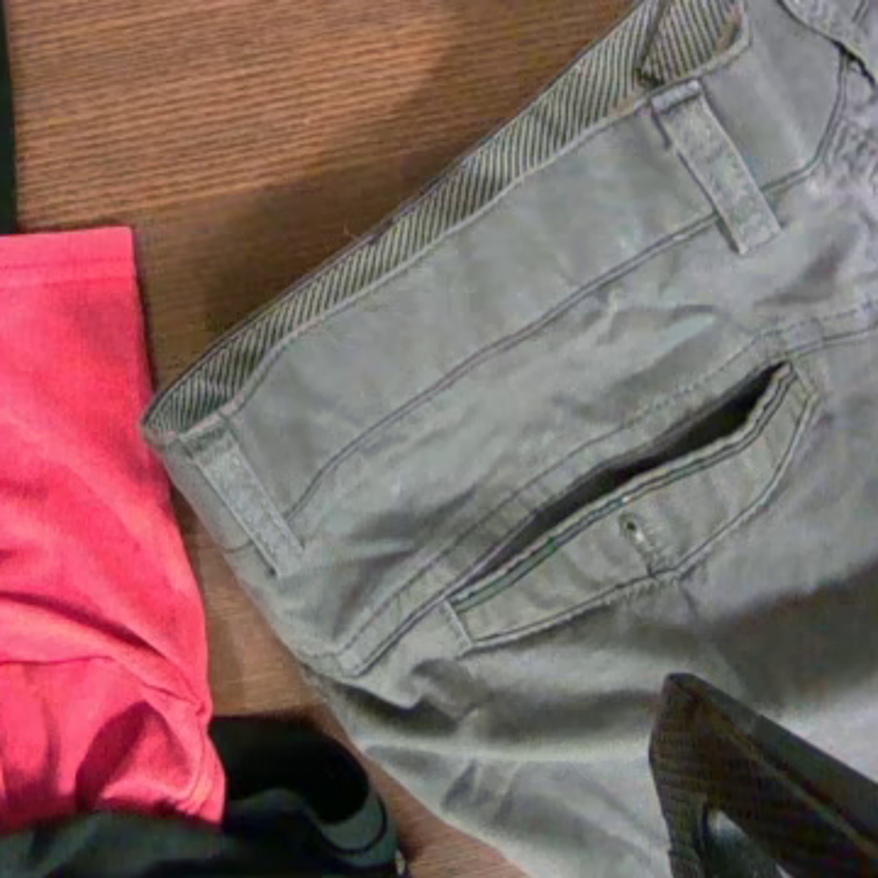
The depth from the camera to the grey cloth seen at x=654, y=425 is 0.237 meters.
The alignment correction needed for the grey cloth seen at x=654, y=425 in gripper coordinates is 0.100 meters right and 0.028 meters down.
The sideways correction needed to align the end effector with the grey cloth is 0.100 meters right.
